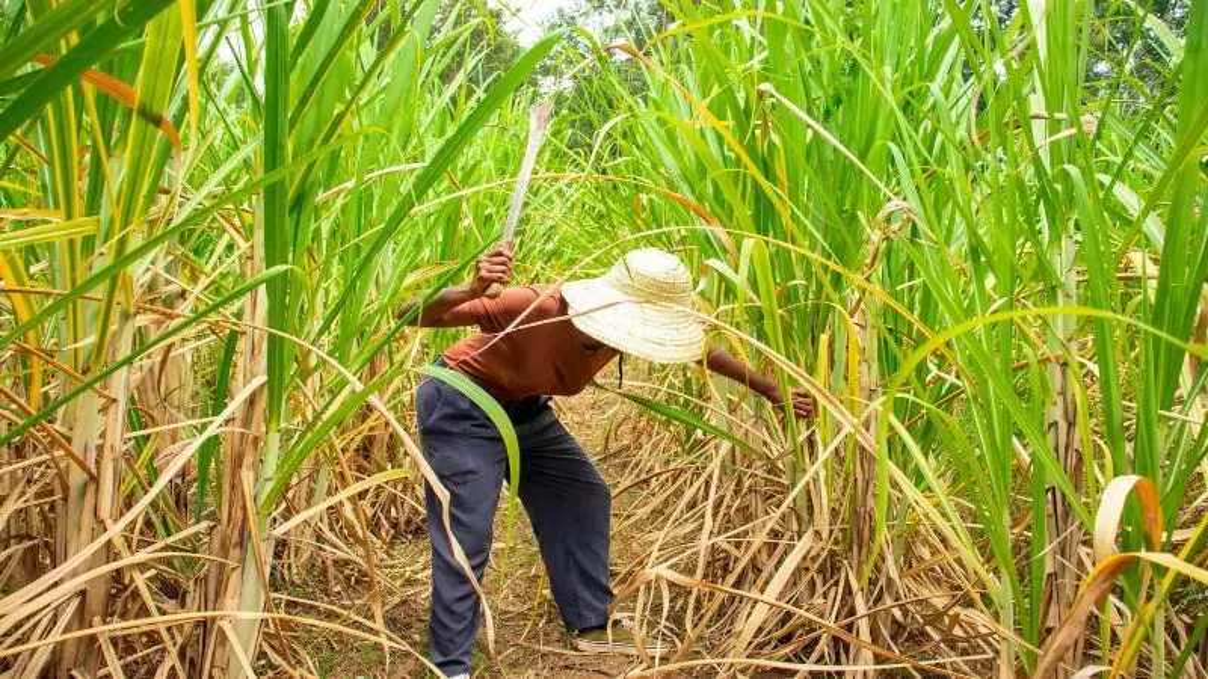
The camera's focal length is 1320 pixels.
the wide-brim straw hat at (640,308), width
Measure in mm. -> about 448 millimetres
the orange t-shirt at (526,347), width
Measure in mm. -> about 395 millimetres
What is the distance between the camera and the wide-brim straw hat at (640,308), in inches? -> about 158.3 inches
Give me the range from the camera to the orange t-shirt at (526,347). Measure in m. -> about 4.531 metres
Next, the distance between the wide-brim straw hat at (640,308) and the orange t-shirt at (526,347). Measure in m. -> about 0.649 metres
